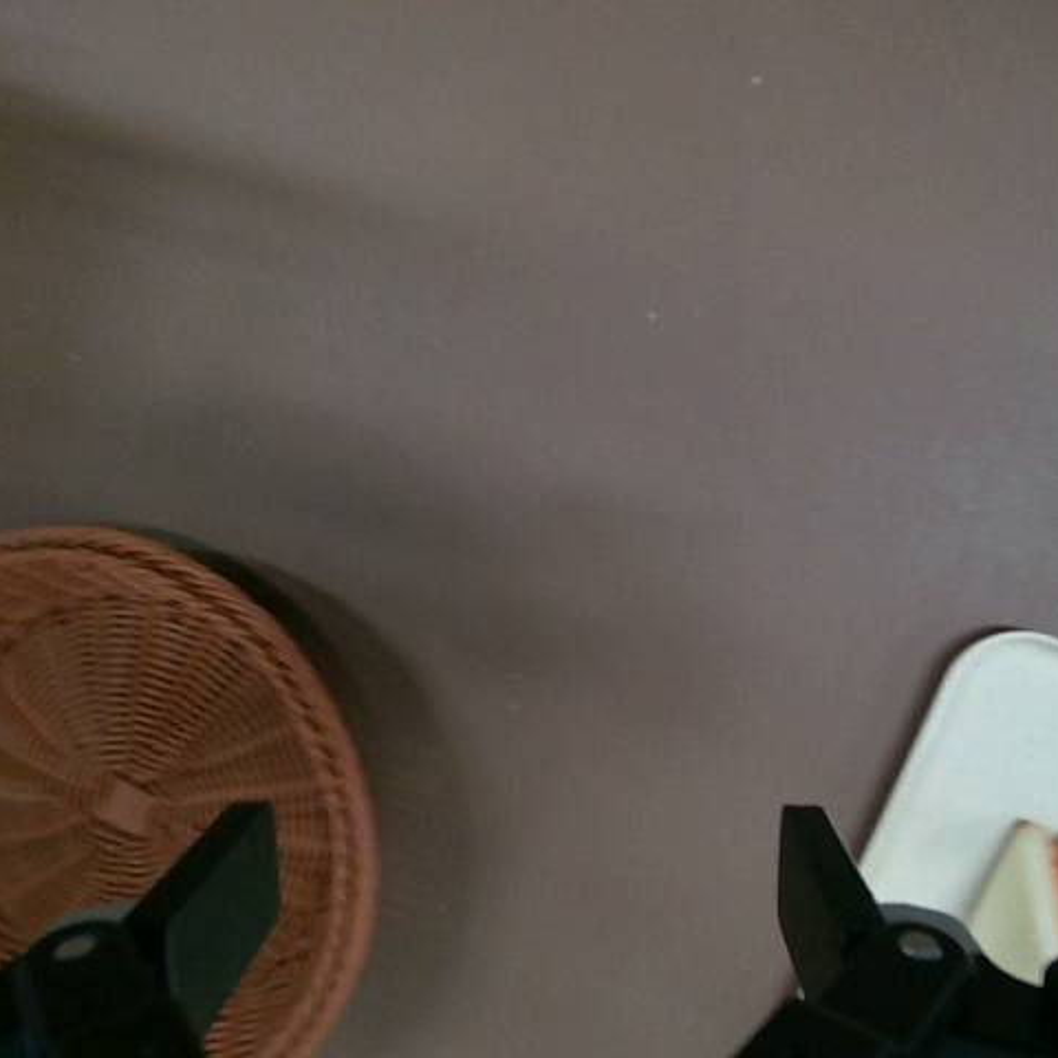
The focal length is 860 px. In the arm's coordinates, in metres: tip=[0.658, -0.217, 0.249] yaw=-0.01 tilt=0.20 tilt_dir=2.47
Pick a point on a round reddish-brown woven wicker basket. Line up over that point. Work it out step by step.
Round reddish-brown woven wicker basket: pixel (87, 759)
Where the gripper would land: (652, 628)
Gap right in the picture ≈ -0.291 m
Gap up in the picture ≈ -0.070 m
Picture right, in the arm's axes = (cos(yaw), sin(yaw)) = (cos(-0.01), sin(-0.01)) = (1.000, -0.010)
Picture up, in the arm's axes = (-sin(yaw), cos(yaw)) = (0.010, 1.000)
Move = gap right × picture right + gap up × picture up = -0.291 × (1.000, -0.010) + (-0.070) × (0.010, 1.000) = (-0.292, -0.067) m
Target = tip + move = (0.658, -0.217) + (-0.292, -0.067) = (0.366, -0.284) m
Distance to move = √((-0.292)² + (-0.067)²) = 0.300 m
Lined up to begin with (within 0.02 m)? 0.300 ≥ 0.02, so no
